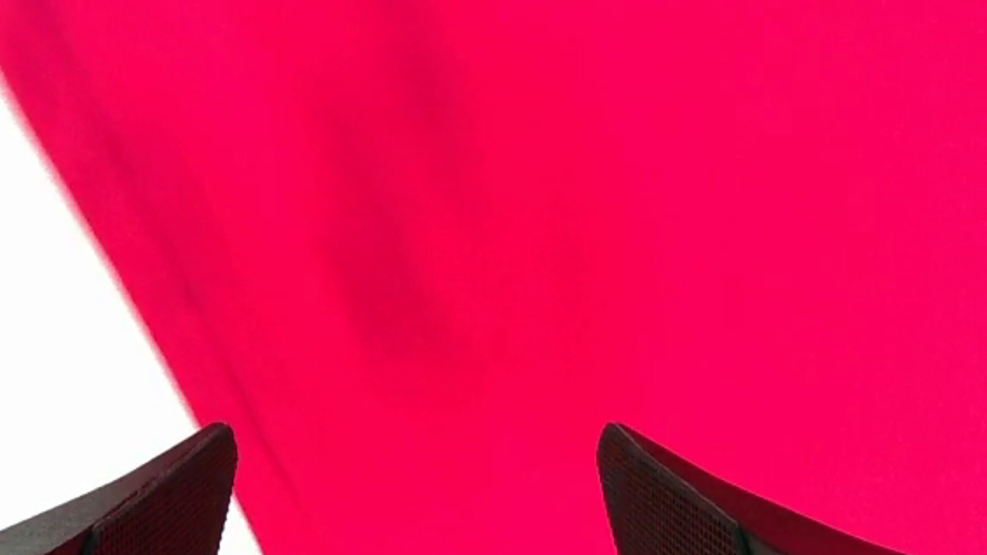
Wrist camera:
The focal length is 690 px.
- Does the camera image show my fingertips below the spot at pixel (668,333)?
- Yes.
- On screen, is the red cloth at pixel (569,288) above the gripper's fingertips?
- Yes.
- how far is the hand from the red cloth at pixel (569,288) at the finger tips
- The red cloth at pixel (569,288) is located 0.075m from the end effector's fingertips.
